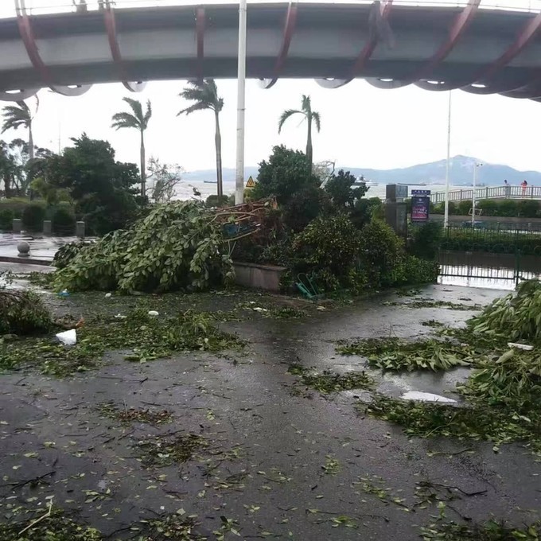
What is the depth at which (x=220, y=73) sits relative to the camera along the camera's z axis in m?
21.3

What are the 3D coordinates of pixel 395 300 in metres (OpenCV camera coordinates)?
(2.68, 0.64, 12.16)

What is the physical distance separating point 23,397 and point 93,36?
15821 mm

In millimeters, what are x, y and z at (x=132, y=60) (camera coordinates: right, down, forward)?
(-4561, -6927, 18797)

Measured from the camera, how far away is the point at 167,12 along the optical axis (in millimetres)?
17797

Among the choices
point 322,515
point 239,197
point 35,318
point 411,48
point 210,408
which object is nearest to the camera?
point 322,515

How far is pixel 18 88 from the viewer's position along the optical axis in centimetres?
2148

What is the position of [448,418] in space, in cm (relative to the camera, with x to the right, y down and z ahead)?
(159, 132, 510)

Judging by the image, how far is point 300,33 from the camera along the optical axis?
18.6m

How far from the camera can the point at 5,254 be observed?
20672 mm

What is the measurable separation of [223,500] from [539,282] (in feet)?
22.4

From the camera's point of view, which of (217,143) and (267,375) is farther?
(217,143)

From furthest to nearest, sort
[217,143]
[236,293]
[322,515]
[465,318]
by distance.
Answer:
1. [217,143]
2. [236,293]
3. [465,318]
4. [322,515]

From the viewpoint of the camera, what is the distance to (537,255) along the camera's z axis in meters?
21.2

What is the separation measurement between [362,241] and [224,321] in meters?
4.65

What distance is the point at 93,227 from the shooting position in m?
20.9

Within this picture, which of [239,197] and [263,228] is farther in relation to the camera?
[239,197]

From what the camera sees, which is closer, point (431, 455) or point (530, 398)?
point (431, 455)

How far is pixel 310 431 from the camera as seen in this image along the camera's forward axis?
486cm

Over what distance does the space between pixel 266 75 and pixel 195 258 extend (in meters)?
11.9

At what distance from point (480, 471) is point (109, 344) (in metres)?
5.05

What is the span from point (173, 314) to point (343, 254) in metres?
4.22

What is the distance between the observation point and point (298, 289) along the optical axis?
1224cm
